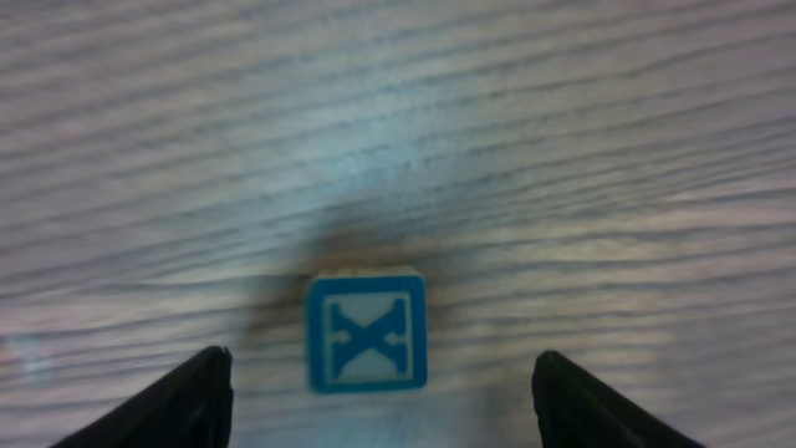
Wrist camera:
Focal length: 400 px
sideways + vertical offset from gripper axis to the blue top cube
(Unit: cm) Use signs: + is right and down.
-0.7, -1.0
Please estimate how far the blue top cube lies ahead of the gripper tips along its pointing axis. (Unit: cm)
1.2
